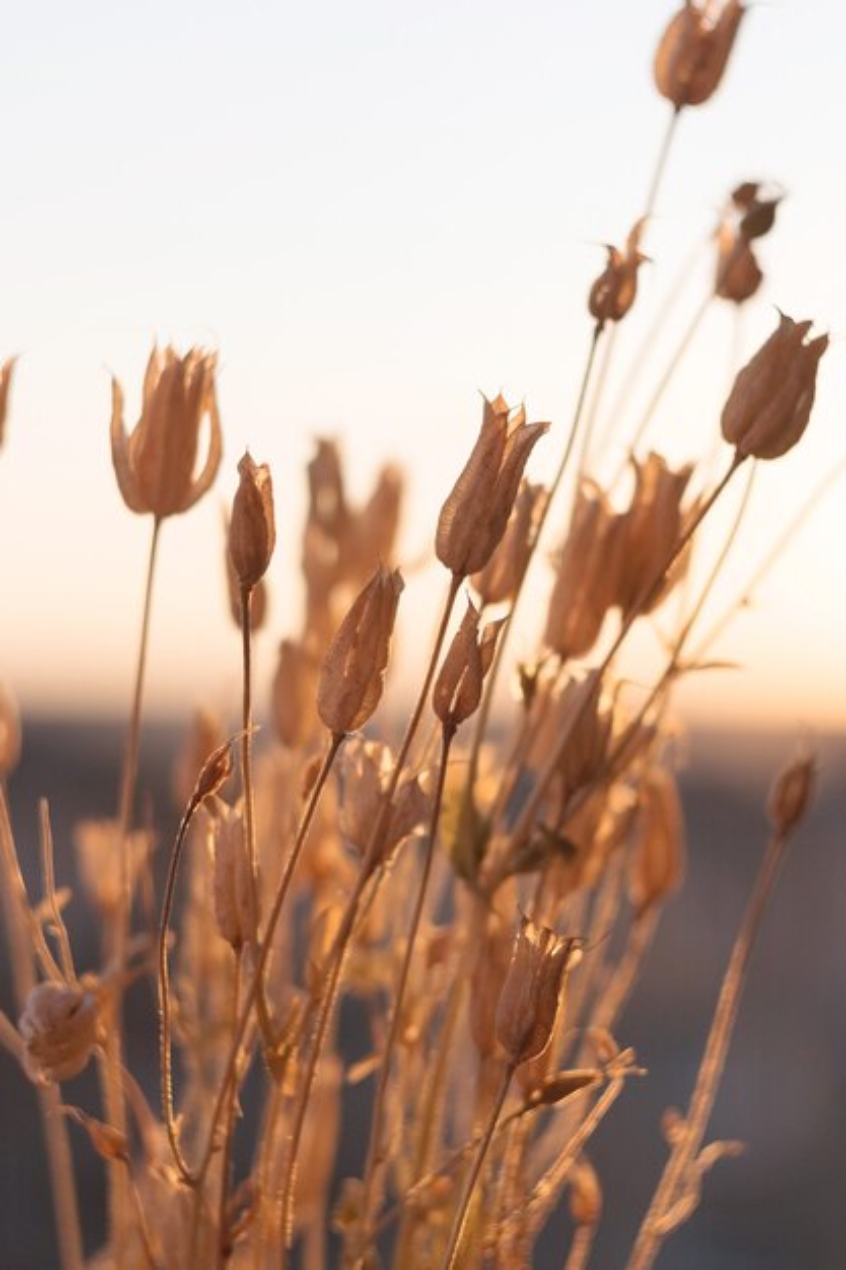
Q1. What depth would a depth sensor at the camera report for the surface at (508,567) (m)? Round it.
A1. 0.36

Q2. What is the direct line distance between the slender stem at (402,984) and the seed pod at (485,489) (m)? Round it.
A2. 0.06

Q3. What's the spatial distance between the surface at (601,599) and the surface at (339,554) (m)? Round it.
A3. 0.08

Q4. depth of the slender stem at (402,984)
Measure in m. Round it.
A4. 0.33

Q5. Is the gap between the camera and the seed pod at (485,489) smaller than 0.15 m?
A5. Nope.

Q6. Compute the norm of the vector from the surface at (335,560) to the surface at (508,567). Measure in m. Round it.
A6. 0.08

Q7. Which one is farther, camera-wise: the surface at (339,554) or the surface at (601,599)?
A7. surface at (339,554)

Q8. How far off is the surface at (335,560) from whoever took this picture (m)? Round it.
A8. 0.44

